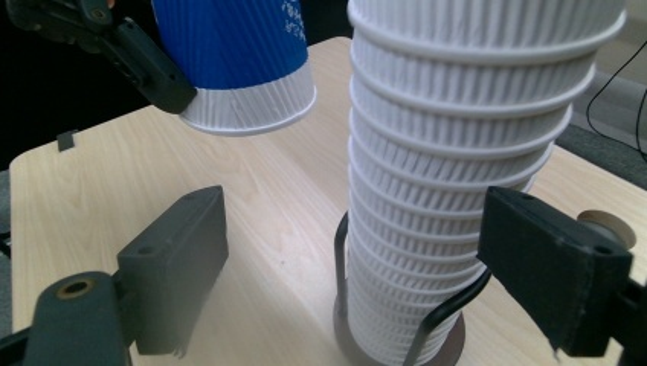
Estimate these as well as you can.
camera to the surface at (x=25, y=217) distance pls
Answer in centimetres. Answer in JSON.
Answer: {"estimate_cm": 38.7}
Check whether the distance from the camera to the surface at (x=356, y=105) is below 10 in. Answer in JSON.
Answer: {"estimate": true}
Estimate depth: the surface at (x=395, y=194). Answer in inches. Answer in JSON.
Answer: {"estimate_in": 5.1}
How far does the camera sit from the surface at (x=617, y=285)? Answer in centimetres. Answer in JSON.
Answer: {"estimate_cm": 6.3}
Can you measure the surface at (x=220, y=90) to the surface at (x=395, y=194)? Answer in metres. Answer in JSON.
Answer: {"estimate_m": 0.089}
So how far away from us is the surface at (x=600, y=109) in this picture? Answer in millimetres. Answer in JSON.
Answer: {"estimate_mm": 1406}
